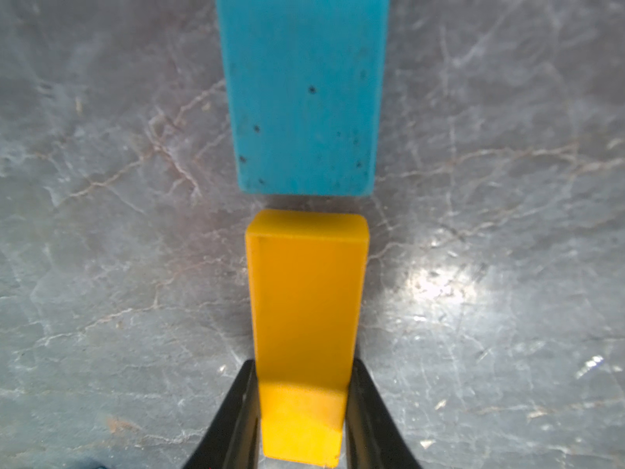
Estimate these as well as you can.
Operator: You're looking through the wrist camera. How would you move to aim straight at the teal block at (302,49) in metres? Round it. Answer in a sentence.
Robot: Relative to where the gripper currently aims, the teal block at (302,49) lies 0.00 m right and 0.09 m up.
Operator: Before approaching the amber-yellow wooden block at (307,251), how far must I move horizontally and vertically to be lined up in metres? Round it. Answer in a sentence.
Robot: For the TCP to aim directly at the amber-yellow wooden block at (307,251), the required in-plane correction is 0.00 m right and 0.05 m up.
